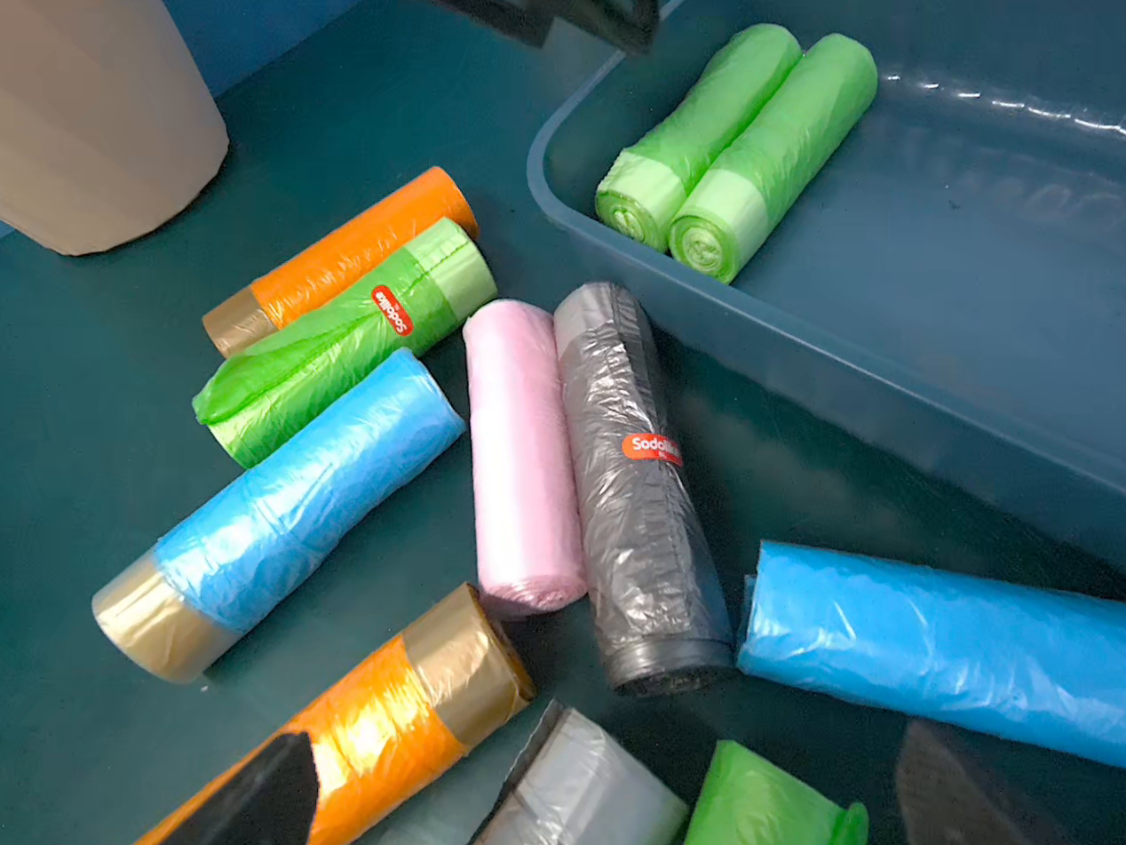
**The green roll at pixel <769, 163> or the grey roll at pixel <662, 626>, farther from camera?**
the green roll

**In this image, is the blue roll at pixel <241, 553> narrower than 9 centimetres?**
yep

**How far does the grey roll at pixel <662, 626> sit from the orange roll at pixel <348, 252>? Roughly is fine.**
about 25 centimetres

